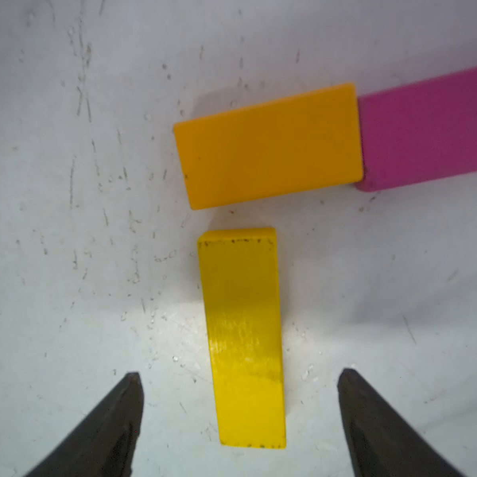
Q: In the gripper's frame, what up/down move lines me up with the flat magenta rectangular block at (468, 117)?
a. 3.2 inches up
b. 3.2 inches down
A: a
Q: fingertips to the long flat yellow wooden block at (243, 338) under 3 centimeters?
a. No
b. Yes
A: b
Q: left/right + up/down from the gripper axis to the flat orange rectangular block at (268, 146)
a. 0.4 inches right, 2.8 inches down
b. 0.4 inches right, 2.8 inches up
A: b
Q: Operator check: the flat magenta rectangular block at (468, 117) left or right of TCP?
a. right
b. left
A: a
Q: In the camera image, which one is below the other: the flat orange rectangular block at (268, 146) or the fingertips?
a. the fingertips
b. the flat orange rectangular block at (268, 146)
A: a
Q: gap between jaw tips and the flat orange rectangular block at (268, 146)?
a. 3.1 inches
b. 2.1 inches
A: a
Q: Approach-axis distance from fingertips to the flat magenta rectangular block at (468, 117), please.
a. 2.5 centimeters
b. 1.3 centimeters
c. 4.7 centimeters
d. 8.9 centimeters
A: a
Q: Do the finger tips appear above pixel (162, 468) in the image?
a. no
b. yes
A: b
